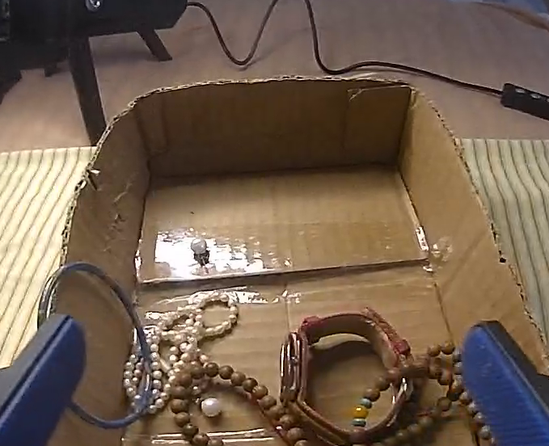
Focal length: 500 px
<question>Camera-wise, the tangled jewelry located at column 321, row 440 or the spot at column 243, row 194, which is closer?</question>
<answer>The tangled jewelry located at column 321, row 440.</answer>
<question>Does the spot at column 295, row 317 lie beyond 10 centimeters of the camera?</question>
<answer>Yes.</answer>
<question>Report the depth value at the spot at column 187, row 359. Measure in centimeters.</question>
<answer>22.0 centimeters.</answer>
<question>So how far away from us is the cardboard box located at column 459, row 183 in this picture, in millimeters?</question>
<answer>225 millimeters.</answer>
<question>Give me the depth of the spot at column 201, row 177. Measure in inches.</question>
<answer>11.8 inches.</answer>
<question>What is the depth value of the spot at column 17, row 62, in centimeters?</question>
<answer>7.0 centimeters.</answer>
